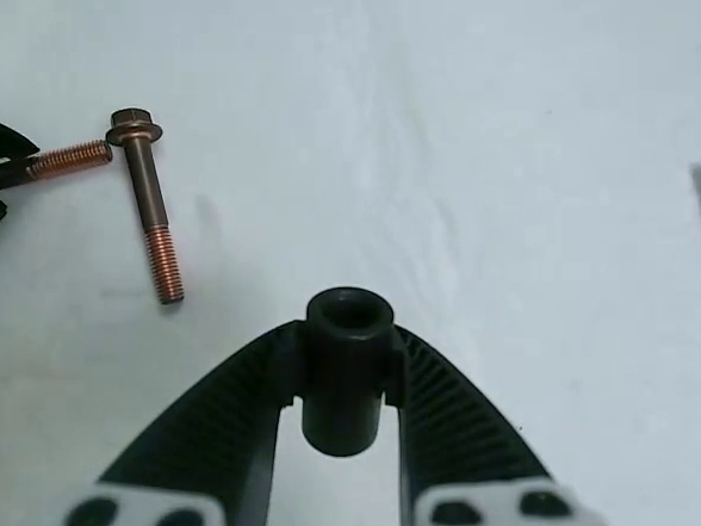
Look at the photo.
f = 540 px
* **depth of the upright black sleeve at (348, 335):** 11.8 centimetres.
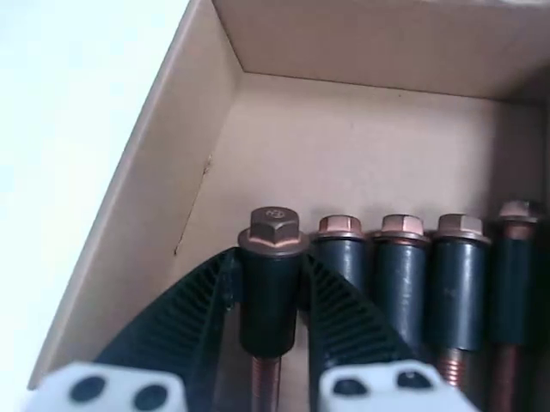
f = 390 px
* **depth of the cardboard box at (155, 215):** 15.2 centimetres.
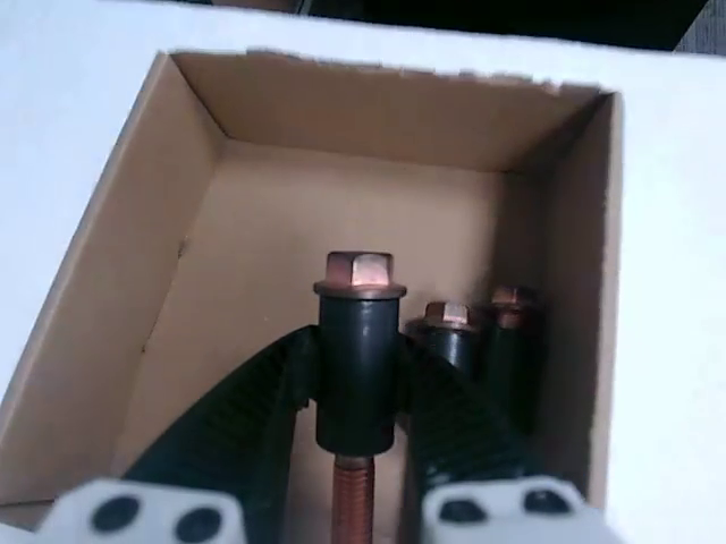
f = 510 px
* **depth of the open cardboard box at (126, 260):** 17.9 centimetres.
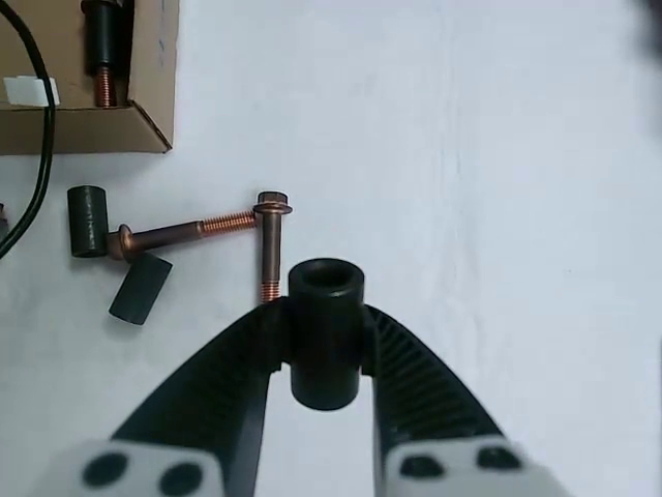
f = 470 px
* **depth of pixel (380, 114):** 25.4 centimetres.
